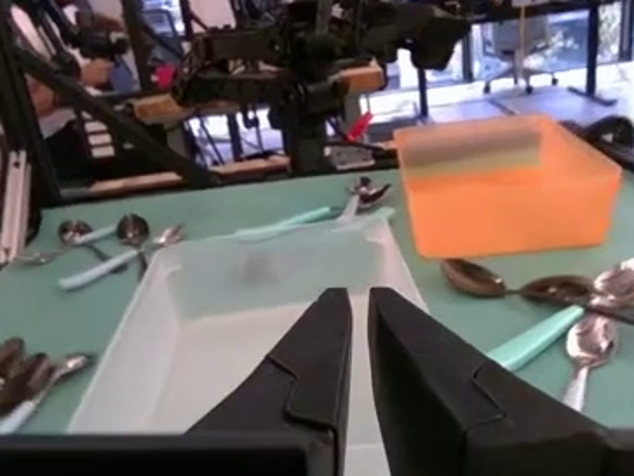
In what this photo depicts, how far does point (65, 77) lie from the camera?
0.764 metres

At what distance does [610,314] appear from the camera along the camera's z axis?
0.399 meters

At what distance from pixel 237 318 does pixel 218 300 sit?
0.022 m

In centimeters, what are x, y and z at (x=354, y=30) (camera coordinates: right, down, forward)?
(3.9, -21.7, 58.6)

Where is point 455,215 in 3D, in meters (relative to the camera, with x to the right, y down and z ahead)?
(0.131, -0.022, 0.535)

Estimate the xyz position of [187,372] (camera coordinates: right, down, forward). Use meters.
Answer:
(-0.096, 0.099, 0.421)

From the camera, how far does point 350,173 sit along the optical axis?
0.804m

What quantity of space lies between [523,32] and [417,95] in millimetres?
885

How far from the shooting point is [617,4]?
400.1cm

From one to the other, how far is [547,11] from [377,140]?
3.697 metres

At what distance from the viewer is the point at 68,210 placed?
0.803m

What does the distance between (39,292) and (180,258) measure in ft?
0.709

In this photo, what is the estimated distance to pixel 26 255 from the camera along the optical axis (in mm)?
677

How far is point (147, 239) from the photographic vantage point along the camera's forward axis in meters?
0.676

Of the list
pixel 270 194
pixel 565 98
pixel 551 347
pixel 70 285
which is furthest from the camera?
pixel 565 98

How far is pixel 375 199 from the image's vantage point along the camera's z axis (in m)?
0.694

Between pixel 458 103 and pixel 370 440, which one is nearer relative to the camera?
pixel 370 440

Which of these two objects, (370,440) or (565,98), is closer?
(370,440)

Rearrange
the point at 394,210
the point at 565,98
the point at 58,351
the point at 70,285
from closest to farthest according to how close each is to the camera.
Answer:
1. the point at 58,351
2. the point at 70,285
3. the point at 394,210
4. the point at 565,98

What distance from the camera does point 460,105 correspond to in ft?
13.285

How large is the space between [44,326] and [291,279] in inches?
9.34

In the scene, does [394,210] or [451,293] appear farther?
[394,210]

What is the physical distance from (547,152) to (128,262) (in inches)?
20.10
